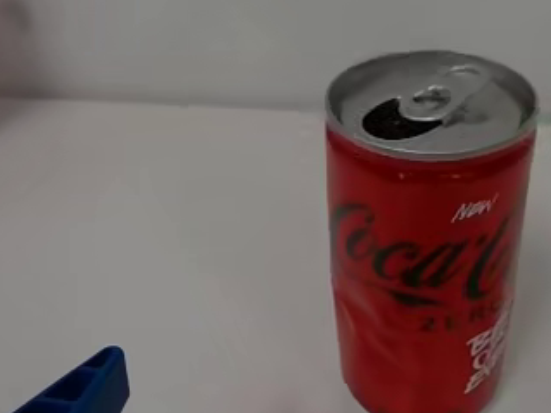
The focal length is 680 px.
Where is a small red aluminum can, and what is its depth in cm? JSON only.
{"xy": [430, 242], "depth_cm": 15.9}
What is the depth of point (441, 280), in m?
0.166
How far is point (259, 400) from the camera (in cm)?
21.3
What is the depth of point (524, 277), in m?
0.258
